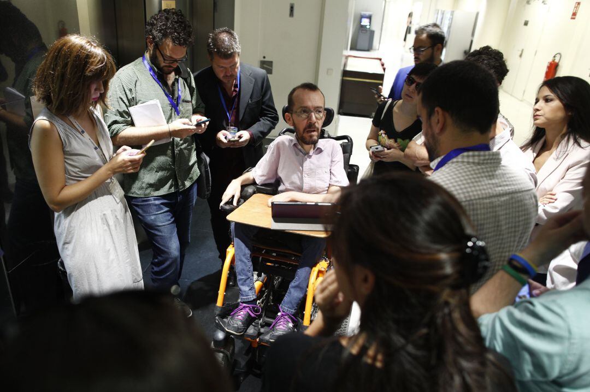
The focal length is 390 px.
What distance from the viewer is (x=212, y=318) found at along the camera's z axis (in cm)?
291

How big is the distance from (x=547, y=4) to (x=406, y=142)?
8338mm

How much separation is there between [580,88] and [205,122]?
2.41m

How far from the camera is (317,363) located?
864 mm

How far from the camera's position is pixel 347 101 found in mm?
8555

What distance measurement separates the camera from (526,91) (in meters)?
9.73

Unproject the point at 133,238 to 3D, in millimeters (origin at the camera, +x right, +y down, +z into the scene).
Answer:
(-910, 242, 2217)

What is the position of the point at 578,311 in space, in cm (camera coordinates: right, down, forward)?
(63, 26, 88)

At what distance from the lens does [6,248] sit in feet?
7.85

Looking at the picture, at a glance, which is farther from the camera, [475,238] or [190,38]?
[190,38]

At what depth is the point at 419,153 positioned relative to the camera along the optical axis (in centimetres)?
243

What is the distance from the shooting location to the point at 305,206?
86.0 inches

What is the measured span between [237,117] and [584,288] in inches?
103

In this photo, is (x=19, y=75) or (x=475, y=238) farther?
(x=19, y=75)

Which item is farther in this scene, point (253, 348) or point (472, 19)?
point (472, 19)

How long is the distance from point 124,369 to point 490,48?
338 centimetres

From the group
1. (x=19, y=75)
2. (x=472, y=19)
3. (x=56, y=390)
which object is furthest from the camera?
(x=472, y=19)

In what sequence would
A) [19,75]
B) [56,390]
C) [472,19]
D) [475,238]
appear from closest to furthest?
[56,390], [475,238], [19,75], [472,19]

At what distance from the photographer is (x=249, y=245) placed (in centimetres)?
250

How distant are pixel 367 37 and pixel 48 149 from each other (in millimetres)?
14448

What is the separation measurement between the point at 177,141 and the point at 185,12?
8.50 ft

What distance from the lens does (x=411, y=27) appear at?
619 inches

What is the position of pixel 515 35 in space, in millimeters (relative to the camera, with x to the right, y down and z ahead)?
(6184, -4487, 11000)
